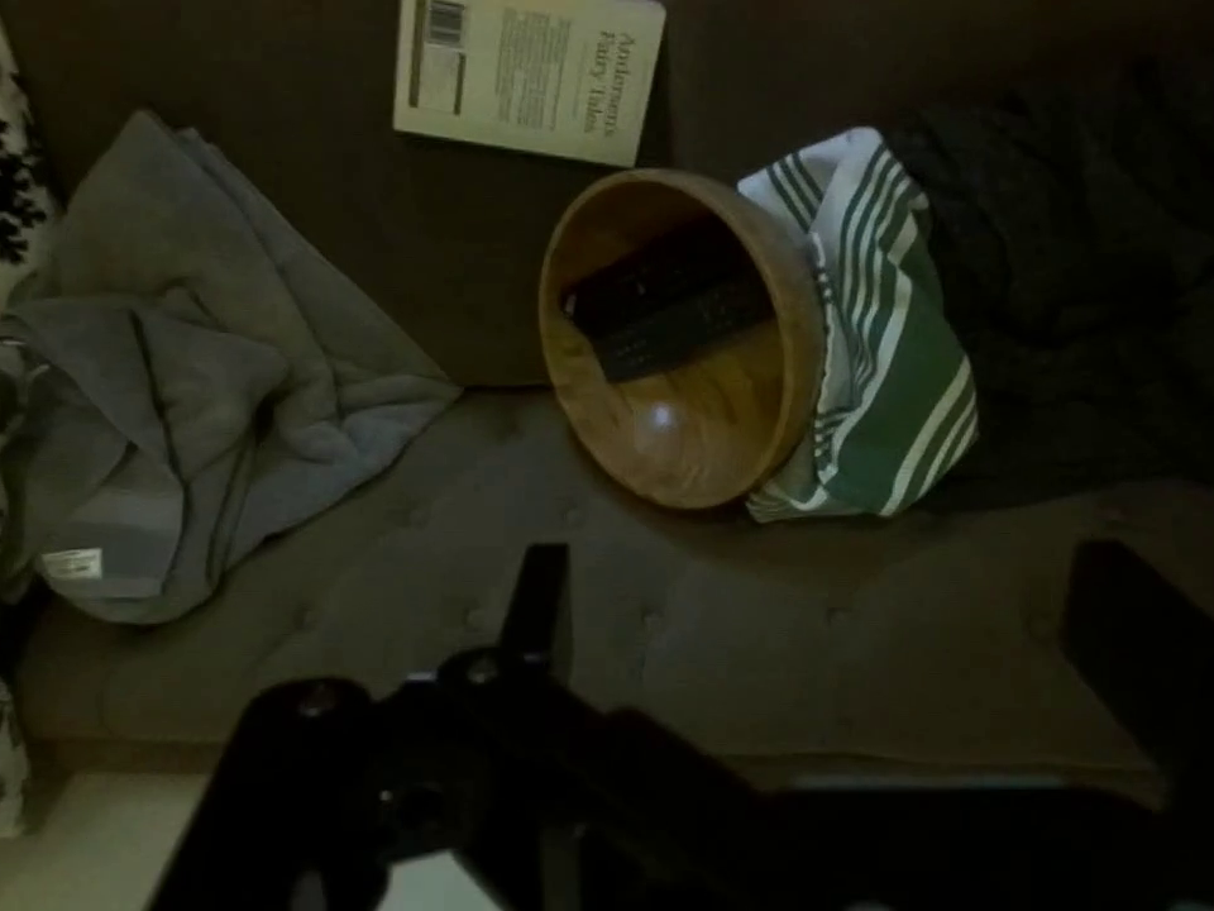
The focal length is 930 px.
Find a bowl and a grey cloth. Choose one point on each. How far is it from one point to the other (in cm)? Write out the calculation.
Bowl: at (688, 432), depth ≈ 84.4 cm
Grey cloth: at (238, 390), depth ≈ 80.8 cm
Offset across the image ≈ 39.5 cm
Depth offset = 84.4 − 80.8 = 3.6 cm
Distance = √(offset across the image² + depth offset²) = √(39.5² + 3.6²) = 39.7 cm
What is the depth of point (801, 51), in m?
0.699
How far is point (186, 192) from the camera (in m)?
0.779
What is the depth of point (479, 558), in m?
0.832
